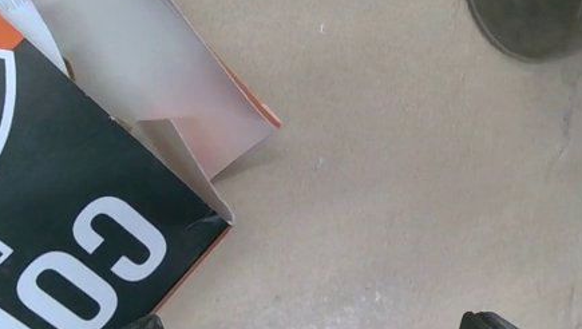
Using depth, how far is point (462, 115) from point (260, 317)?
About 0.139m
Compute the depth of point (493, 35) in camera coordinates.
About 0.285m
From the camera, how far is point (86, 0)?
About 0.201m
